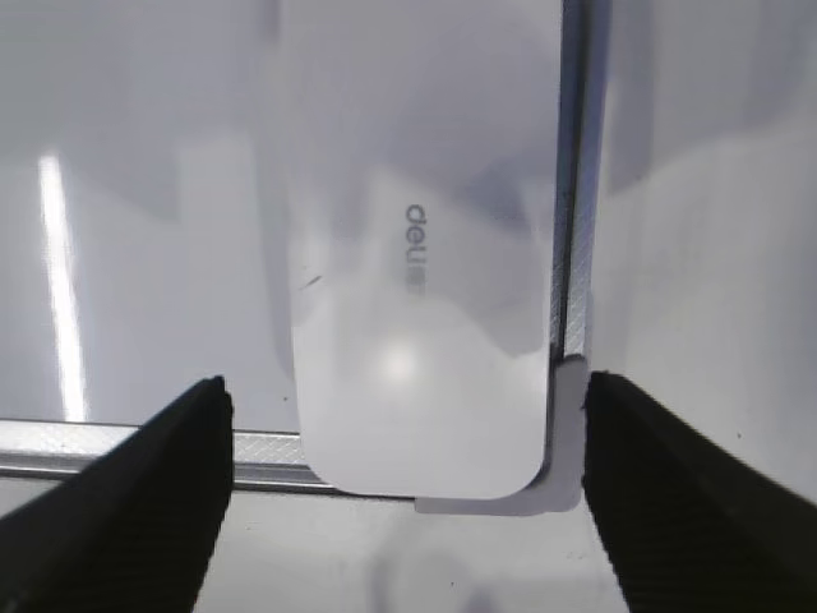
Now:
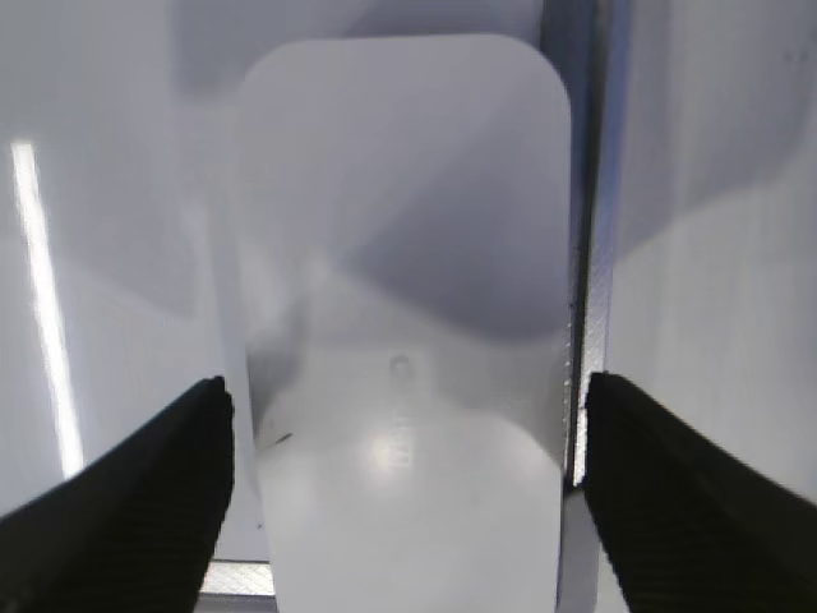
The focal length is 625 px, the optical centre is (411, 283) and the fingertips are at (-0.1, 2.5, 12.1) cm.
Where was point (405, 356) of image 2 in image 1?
[419, 205]
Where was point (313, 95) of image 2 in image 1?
out of view
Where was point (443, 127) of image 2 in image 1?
out of view
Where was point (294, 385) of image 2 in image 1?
[320, 226]
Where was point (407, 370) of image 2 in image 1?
[420, 214]
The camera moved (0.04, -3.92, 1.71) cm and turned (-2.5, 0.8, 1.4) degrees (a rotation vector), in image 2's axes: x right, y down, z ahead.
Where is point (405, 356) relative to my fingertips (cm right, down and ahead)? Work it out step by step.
In image 1: (419, 205)
Lens distortion: small
Without the rotation = (419, 205) rotated by (2.5, -0.8, -1.4) degrees = (408, 177)
Parallax in y = 177 − 356 = -179 px
Pixels from centre = 177 − 283 = -106 px
Depth = (focal length × move down − pixels from centre × move ahead) / parallax = (625 × (-3.92) − (-106) × 1.71) / (-179) = (-2450 − (-181.26)) / (-179) = -2268.74 / (-179) = 12.7 cm
Right of the camera = (x − centre x) × depth / focal length = (405 − 411) × 12.7 / 625 = -0.1 cm
Down from the camera = (y − centre y) × depth / focal length = (356 − 283) × 12.7 / 625 = 1.5 cm
From the fingertips = (right, down, depth) − fingertips = (-0.1, 1.5, 12.7) − (-0.1, 2.5, 12.1) = (0.0, -1.0, 0.6) cm
Between the fingers? maybe
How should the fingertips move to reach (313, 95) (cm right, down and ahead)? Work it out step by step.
In image 1: out of view, so can't triangulate
Depth ≈ 11.0 cm
Right of the camera = (x − centre x) × depth / focal length = (313 − 411) × 11.0 / 625 = -1.7 cm
Down from the camera = (y − centre y) × depth / focal length = (95 − 283) × 11.0 / 625 = -3.3 cm
From the fingertips = (right, down, depth) − fingertips = (-1.7, -3.3, 11.0) − (-0.1, 2.5, 12.1) = (-1.6, -5.8, -1.1) cm
Between the fingers? no
